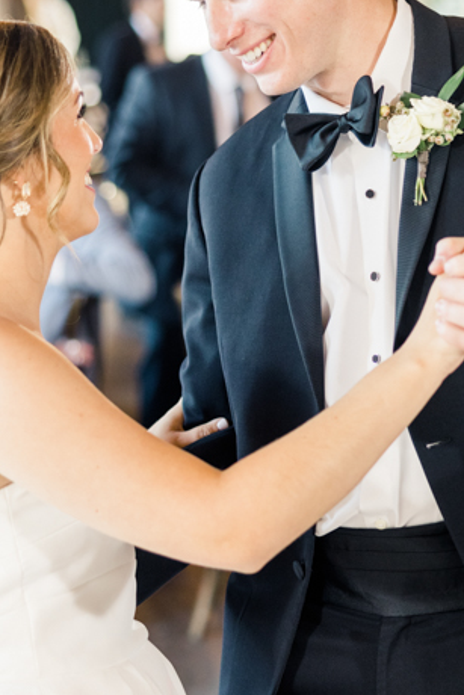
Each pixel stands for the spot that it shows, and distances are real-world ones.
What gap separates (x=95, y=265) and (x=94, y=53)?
8.82 metres

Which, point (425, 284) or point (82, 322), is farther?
point (82, 322)

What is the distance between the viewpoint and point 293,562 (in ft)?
5.57

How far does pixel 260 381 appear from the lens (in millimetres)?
1744

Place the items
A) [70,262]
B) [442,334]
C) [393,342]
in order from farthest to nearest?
[70,262]
[393,342]
[442,334]

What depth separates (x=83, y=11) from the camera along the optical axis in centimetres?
1338

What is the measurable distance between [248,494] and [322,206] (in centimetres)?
47

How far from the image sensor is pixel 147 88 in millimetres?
5478

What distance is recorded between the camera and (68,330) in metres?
4.47

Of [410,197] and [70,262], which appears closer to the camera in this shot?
[410,197]

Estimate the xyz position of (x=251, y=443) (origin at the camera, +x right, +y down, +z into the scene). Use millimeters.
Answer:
(23, 113, 1760)

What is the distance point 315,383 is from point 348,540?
7.2 inches

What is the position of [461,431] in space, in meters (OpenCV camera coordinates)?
(0.25, 0.09, 1.62)

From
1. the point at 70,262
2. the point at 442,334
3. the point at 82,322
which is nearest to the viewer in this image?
the point at 442,334

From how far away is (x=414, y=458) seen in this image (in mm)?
1646

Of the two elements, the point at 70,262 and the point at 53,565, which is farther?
the point at 70,262

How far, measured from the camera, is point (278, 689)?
1741 mm

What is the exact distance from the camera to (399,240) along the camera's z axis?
5.31ft

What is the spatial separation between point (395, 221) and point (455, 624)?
0.46m

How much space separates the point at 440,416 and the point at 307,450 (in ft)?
0.90

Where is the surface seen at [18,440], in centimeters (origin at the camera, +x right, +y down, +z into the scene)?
(-20, 9, 140)

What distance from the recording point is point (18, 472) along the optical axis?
1412 mm

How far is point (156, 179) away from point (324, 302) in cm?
382
